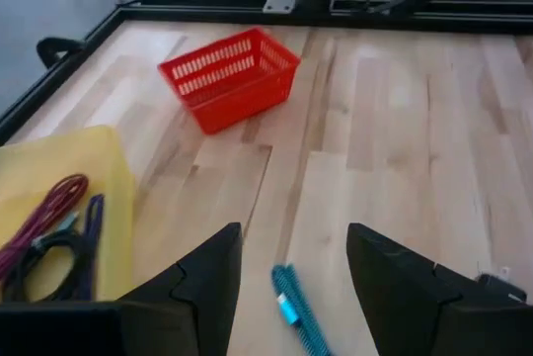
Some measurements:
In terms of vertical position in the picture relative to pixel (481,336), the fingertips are further up.
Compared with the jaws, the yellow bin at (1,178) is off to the left.
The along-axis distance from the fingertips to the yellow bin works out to 9.2 inches.
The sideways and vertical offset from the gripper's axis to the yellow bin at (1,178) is 12.1 inches to the left and 2.5 inches down.
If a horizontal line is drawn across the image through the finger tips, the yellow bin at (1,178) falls above it.
